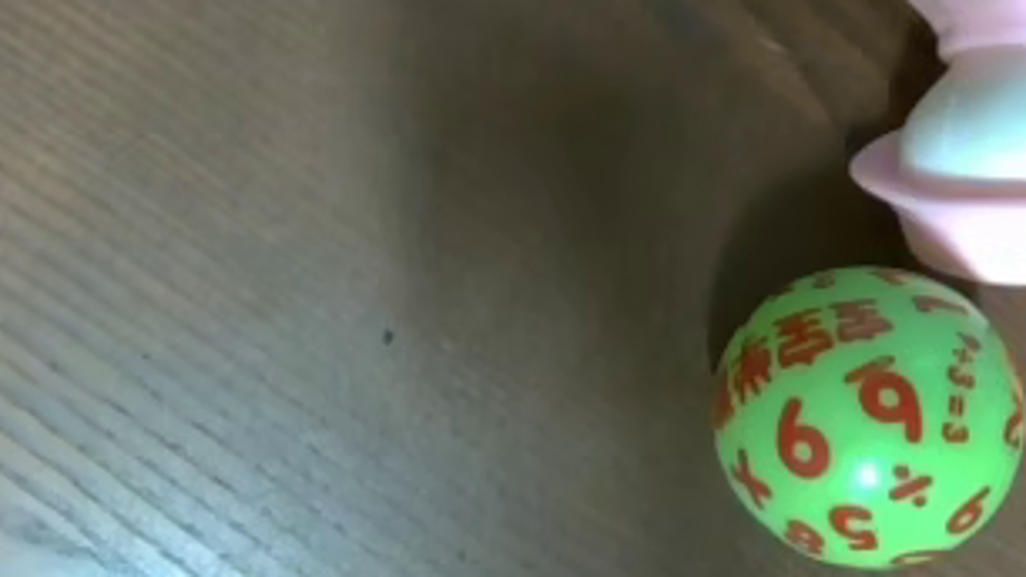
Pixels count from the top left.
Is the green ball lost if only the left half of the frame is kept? yes
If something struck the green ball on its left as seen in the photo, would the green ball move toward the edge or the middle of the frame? the edge
